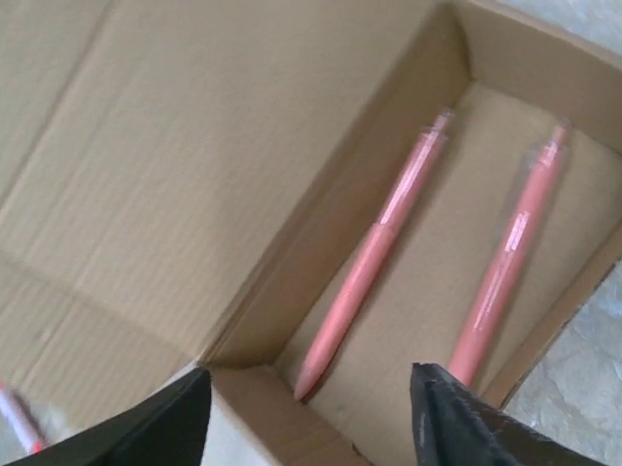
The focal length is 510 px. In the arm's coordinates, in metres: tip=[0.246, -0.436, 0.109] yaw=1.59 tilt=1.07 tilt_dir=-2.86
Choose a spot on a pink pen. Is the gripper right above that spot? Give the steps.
Pink pen: at (380, 237)
Going straight down, the gripper lands at: (408, 374)
Offset right in the image ≈ -0.007 m
Offset up in the image ≈ 0.060 m
Image right, in the arm's axes = (cos(yaw), sin(yaw)) = (cos(1.59), sin(1.59)) = (-0.019, 1.000)
Image up, in the arm's axes = (-sin(yaw), cos(yaw)) = (-1.000, -0.019)
Move = offset right × image right + offset up × image up = -0.007 × (-0.019, 1.000) + 0.060 × (-1.000, -0.019) = (-0.060, -0.008) m
Target = tip + move = (0.246, -0.436) + (-0.060, -0.008) = (0.186, -0.444) m
Length of the move = √((-0.060)² + (-0.008)²) = 0.061 m
Lined up (within 0.02 m)? 0.061 ≥ 0.02, so no
